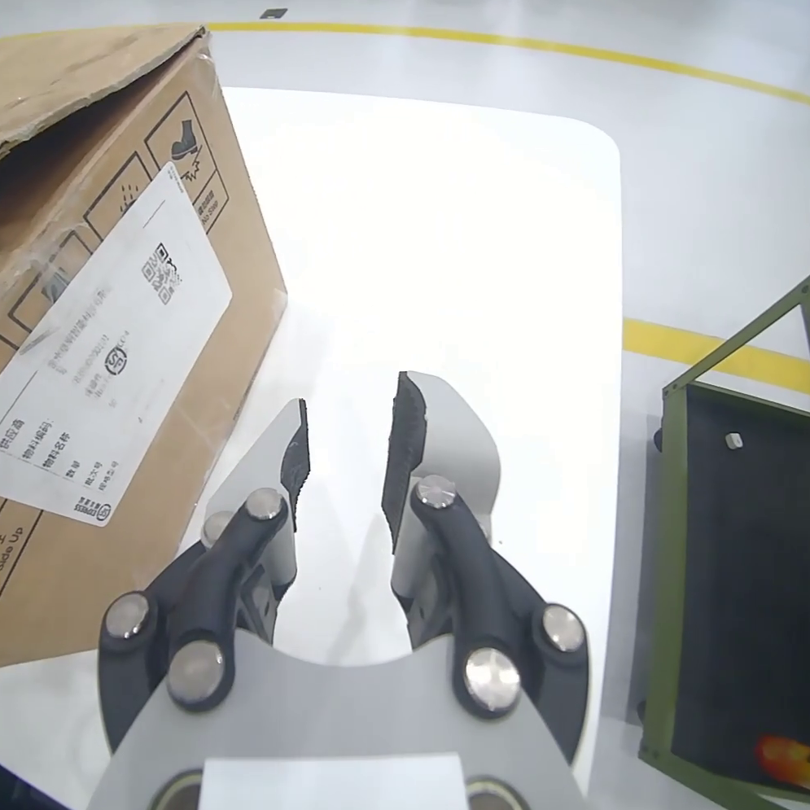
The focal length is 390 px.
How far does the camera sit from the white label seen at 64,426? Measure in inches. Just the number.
5.5
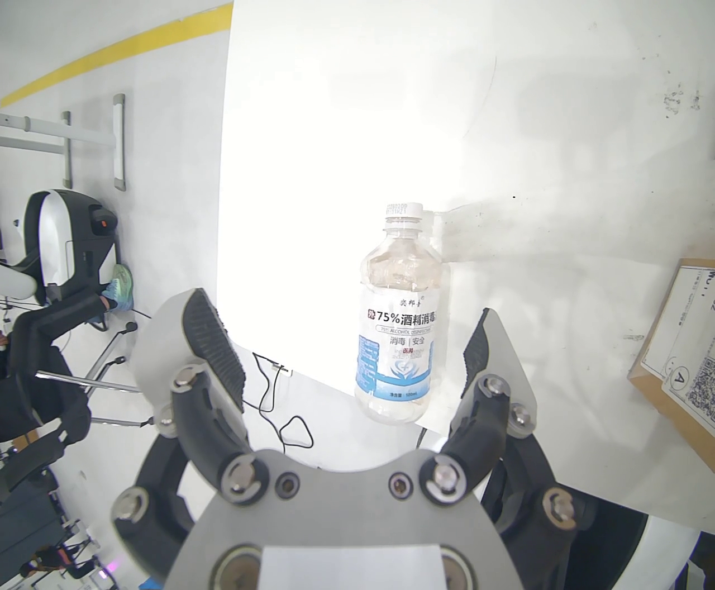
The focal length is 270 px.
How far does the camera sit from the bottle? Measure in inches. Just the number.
7.7
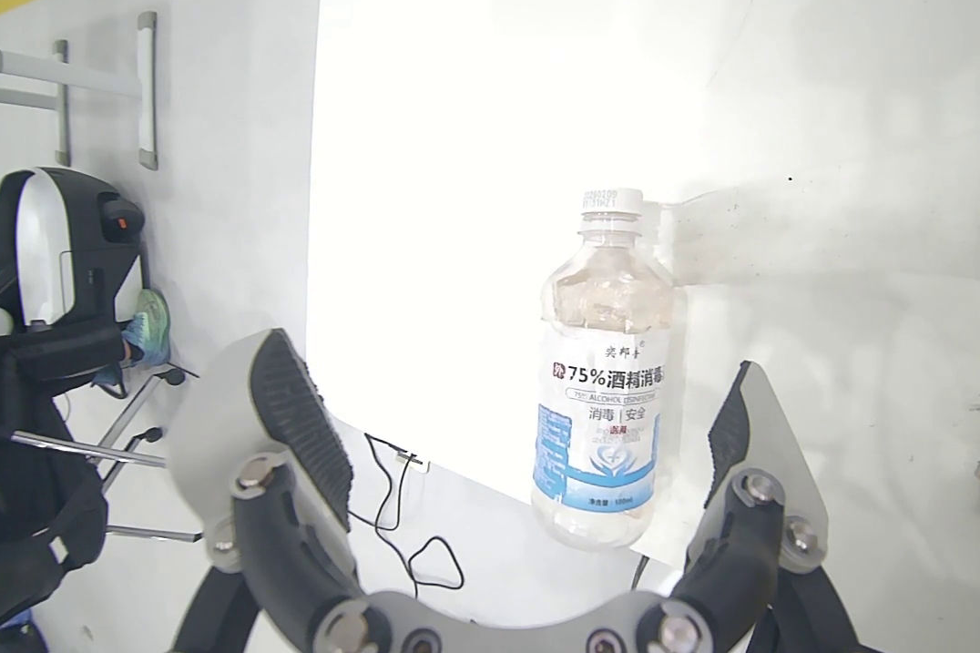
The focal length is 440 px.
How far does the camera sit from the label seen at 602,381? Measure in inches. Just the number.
7.9
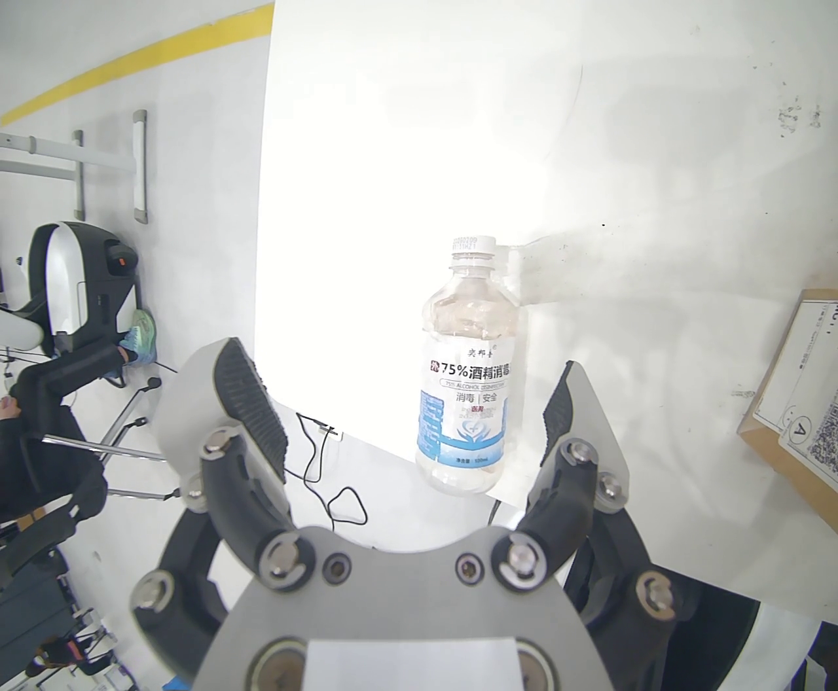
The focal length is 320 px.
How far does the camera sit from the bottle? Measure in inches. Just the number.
7.7
